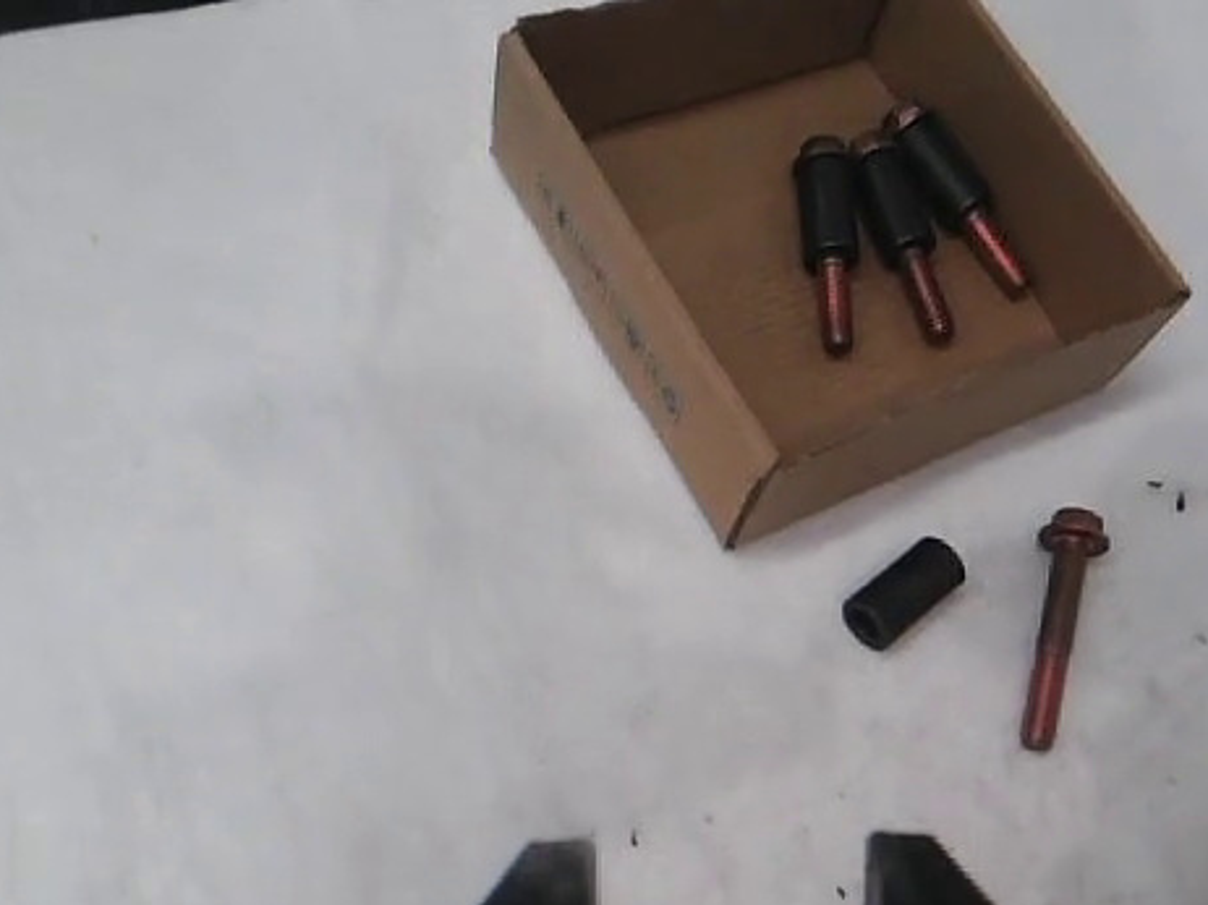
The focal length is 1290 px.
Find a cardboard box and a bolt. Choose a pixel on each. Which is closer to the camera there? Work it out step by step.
Cardboard box: pixel (654, 119), depth ~ 41.7 cm
Bolt: pixel (1073, 534), depth ~ 37.5 cm
Comparison: 37.5 < 41.7
Closer: bolt
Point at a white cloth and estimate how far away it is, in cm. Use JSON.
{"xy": [307, 589], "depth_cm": 33.2}
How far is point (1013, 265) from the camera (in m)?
0.41
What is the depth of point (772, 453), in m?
0.32
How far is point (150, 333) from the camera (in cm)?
35.1
